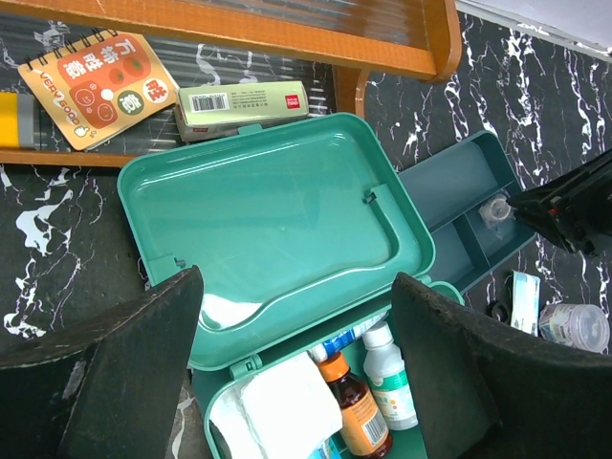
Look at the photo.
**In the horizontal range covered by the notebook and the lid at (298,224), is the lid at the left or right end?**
Right.

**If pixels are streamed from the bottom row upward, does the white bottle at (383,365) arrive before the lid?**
Yes.

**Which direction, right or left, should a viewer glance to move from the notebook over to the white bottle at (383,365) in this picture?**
Right.

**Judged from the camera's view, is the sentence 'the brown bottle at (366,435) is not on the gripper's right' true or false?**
False.

